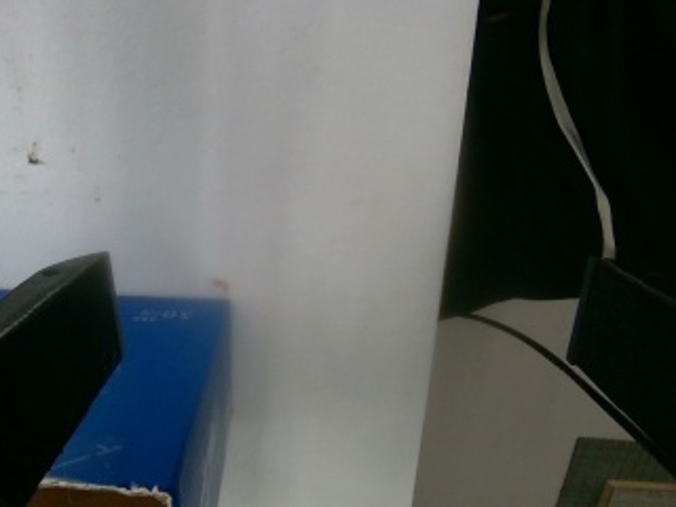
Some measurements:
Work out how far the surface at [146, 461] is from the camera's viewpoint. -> Approx. 158 millimetres.
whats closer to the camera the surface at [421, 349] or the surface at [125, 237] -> The surface at [125, 237].
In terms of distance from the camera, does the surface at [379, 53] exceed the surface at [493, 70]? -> Nope.
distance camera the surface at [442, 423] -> Approx. 1163 millimetres.
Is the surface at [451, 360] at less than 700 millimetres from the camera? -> Nope.
